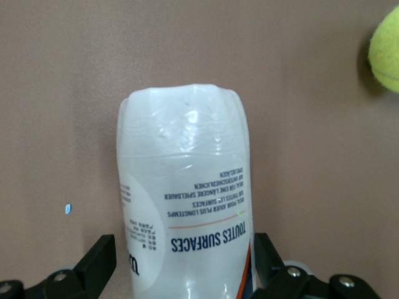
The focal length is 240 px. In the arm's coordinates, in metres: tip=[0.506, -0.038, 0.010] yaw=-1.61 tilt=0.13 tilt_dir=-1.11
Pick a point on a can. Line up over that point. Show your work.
Can: pixel (186, 186)
Going straight down, the gripper lands at: (184, 238)
Offset right in the picture ≈ -0.001 m
Offset up in the picture ≈ 0.045 m
Picture right, in the arm's axes = (cos(yaw), sin(yaw)) = (cos(-1.61), sin(-1.61)) = (-0.039, -0.999)
Picture up, in the arm's axes = (-sin(yaw), cos(yaw)) = (0.999, -0.039)
Move = offset right · picture right + offset up · picture up = -0.001 · (-0.039, -0.999) + 0.045 · (0.999, -0.039) = (0.045, -0.001) m
New position = tip + move = (0.506, -0.038) + (0.045, -0.001) = (0.551, -0.039) m
Distance to move = √(0.045² + (-0.001)²) = 0.045 m
Already lined up (within 0.02 m)? 0.045 ≥ 0.02, so no
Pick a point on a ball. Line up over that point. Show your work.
Ball: pixel (386, 50)
Going straight down, the gripper lands at: (184, 238)
Offset right in the picture ≈ 0.137 m
Offset up in the picture ≈ 0.125 m
Picture right, in the arm's axes = (cos(yaw), sin(yaw)) = (cos(-1.61), sin(-1.61)) = (-0.039, -0.999)
Picture up, in the arm's axes = (-sin(yaw), cos(yaw)) = (0.999, -0.039)
Move = offset right · picture right + offset up · picture up = 0.137 · (-0.039, -0.999) + 0.125 · (0.999, -0.039) = (0.120, -0.142) m
New position = tip + move = (0.506, -0.038) + (0.120, -0.142) = (0.626, -0.180) m
Distance to move = √(0.120² + (-0.142)²) = 0.186 m
Already lined up (within 0.02 m)? 0.186 ≥ 0.02, so no
